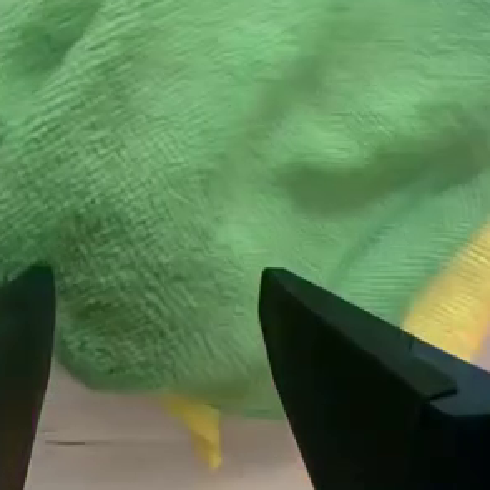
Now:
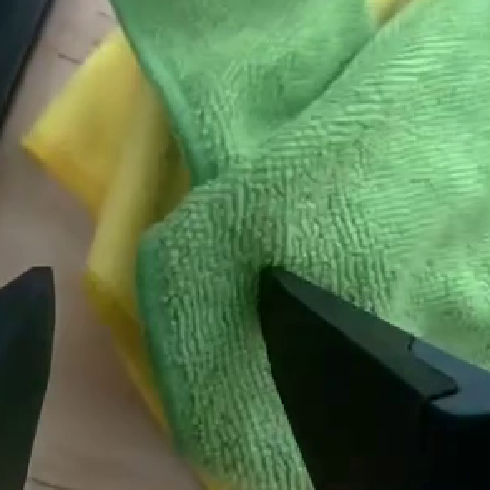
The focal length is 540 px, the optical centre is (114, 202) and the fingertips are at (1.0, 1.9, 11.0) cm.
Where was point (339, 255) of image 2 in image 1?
[156, 171]
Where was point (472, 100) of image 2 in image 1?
out of view
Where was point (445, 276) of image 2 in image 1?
[288, 143]
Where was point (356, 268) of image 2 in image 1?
[177, 177]
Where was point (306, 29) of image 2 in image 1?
out of view
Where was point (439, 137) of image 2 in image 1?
[234, 14]
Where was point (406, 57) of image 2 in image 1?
out of view
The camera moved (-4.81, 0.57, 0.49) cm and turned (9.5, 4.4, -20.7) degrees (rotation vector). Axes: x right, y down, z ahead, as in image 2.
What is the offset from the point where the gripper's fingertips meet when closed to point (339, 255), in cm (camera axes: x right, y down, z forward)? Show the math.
In image 1: (156, 171)
Lens distortion: small
Without the rotation = (156, 171) rotated by (-9.5, -4.4, 20.7) degrees = (108, 268)
Shift in x = 108 - 339 = -231 px
Pixels from centre = 108 - 114 = -6 px
Depth = (focal length * move right - pixels from centre * move ahead) / shift = (540 * (-4.81) - (-6) * 0.49) / (-231) = (-2597.4 - (-2.94)) / (-231) = -2594.46 / (-231) = 11.2 cm
Right of the camera = (x - centre x) * depth / focal length = (339 - 114) * 11.2 / 540 = 4.7 cm
Down from the camera = (y - centre y) * depth / focal length = (255 - 202) * 11.2 / 540 = 1.1 cm
From the fingertips = (right, down, depth) - fingertips = (4.7, 1.1, 11.2) - (1.0, 1.9, 11.0) = (3.7, -0.8, 0.2) cm
Is that point where the fingertips would close? maybe
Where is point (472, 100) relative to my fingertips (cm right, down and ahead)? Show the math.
In image 1: out of view, so can't triangulate
Depth by eye ≈ 12.3 cm
Right of the camera ≈ 8.3 cm
Down from the camera ≈ -2.4 cm
From the fingertips = (right, down, depth) - fingertips = (8.3, -2.4, 12.3) - (1.0, 1.9, 11.0) = (7.3, -4.3, 1.3) cm
Is that point where the fingertips would close? no
